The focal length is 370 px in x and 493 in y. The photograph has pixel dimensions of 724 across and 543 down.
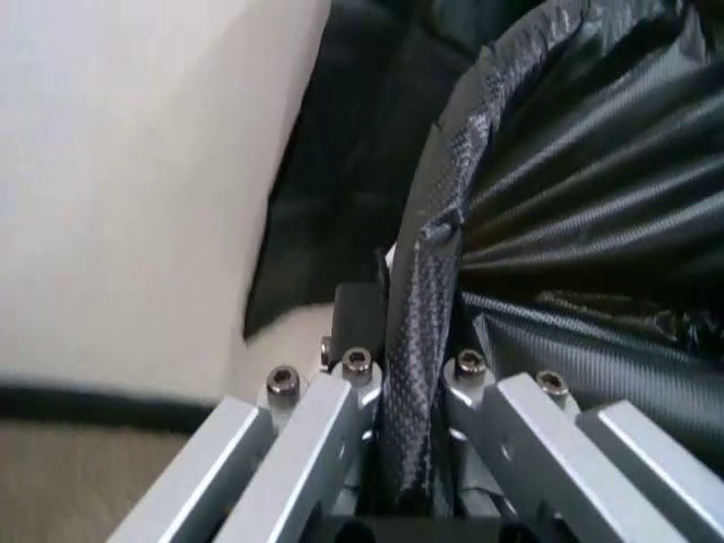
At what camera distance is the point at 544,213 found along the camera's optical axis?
15.5 centimetres

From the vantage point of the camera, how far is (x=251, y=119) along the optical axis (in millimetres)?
313

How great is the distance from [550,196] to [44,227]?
394 millimetres

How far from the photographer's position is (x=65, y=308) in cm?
36.0

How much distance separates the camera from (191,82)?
28.8cm

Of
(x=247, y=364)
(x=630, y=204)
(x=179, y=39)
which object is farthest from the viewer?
(x=247, y=364)

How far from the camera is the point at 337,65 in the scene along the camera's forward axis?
24.4 centimetres

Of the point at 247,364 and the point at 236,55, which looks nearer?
the point at 236,55

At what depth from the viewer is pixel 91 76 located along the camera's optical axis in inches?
10.66

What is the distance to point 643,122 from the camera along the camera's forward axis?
0.149m

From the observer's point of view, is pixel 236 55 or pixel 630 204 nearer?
pixel 630 204

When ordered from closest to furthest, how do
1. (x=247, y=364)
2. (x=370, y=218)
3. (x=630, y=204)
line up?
1. (x=630, y=204)
2. (x=370, y=218)
3. (x=247, y=364)

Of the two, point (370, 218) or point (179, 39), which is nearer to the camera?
point (179, 39)

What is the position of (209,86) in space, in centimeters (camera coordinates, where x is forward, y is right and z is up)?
(29.2, -12.1, 11.3)

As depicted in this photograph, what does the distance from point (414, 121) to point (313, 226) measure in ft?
0.360

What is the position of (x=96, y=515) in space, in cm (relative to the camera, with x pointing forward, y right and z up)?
(38.7, -28.2, -19.4)

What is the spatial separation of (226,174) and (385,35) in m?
0.169

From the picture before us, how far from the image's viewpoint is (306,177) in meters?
0.286

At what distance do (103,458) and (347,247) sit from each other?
34.5 cm

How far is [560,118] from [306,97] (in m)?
0.164

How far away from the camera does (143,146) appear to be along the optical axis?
30.3 cm

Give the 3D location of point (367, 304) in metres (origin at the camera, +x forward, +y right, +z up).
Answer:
(0.118, 0.002, -0.008)

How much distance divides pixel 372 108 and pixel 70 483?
1.425 feet
